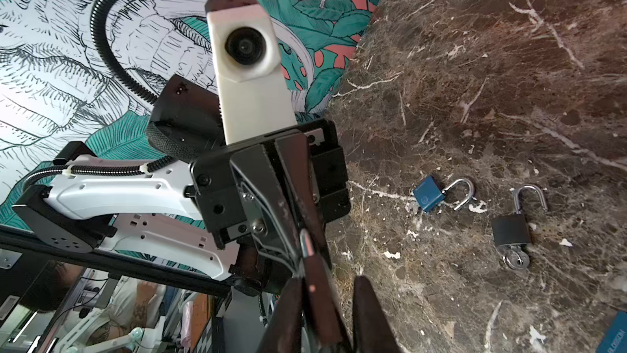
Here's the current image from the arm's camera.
Prompt: The lock at pixel column 510, row 226 sits on which side of the fingers, left or right?
Response: right

Prompt: How much do the fingers need to go left or right to get in line with the blue padlock at pixel column 428, row 196, in cm? Use signs: + is right.
Response: +14.5

Prompt: How far away along the pointing direction is the lock at pixel column 510, row 226 from the gripper fingertips, in cm?
Response: 13.9

